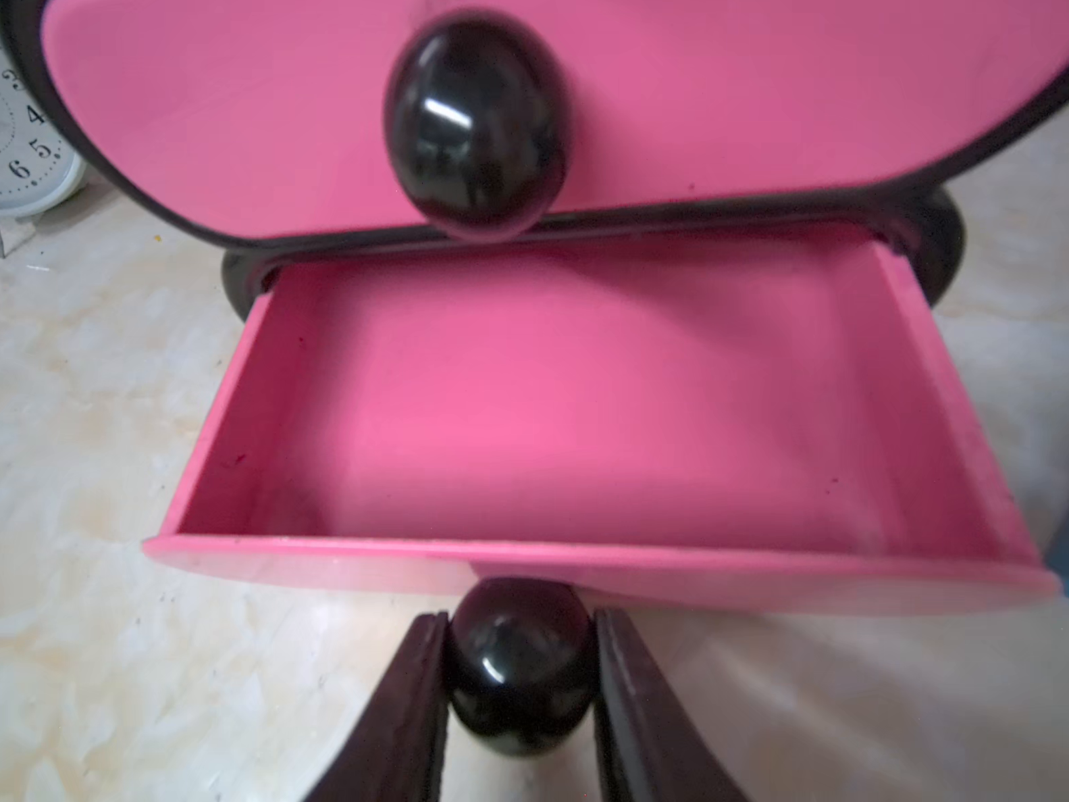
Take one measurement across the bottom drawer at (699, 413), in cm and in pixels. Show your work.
Physical size ≈ 17.4 cm
Edges: (216, 397), (978, 423)
Size in the image = √((978 - 216)² + (423 - 397)²) = 762 px
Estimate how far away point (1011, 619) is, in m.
0.102
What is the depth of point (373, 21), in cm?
7.4
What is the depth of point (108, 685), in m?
0.134
